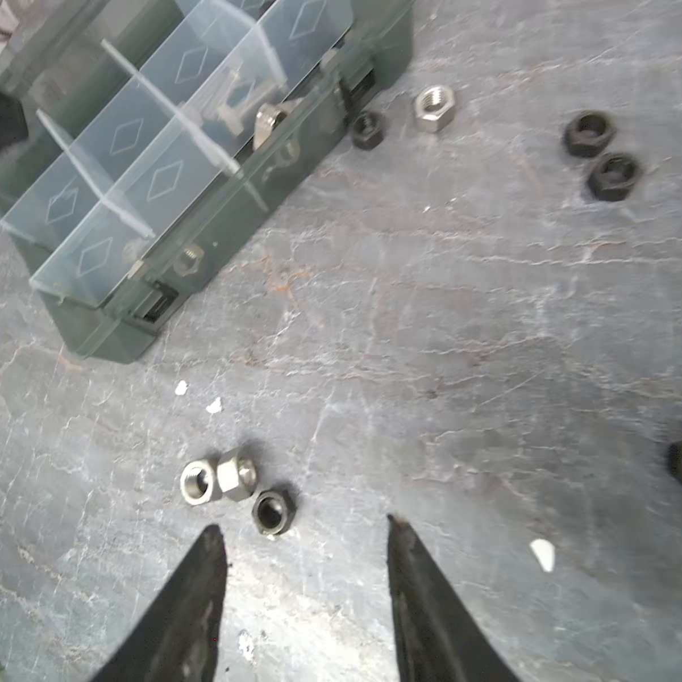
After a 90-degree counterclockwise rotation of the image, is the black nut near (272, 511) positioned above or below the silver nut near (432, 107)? Below.
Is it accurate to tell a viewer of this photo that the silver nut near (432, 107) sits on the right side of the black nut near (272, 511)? Yes.
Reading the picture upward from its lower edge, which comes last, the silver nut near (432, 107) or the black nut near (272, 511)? The silver nut.
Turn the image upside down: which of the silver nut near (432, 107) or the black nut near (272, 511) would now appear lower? The silver nut.
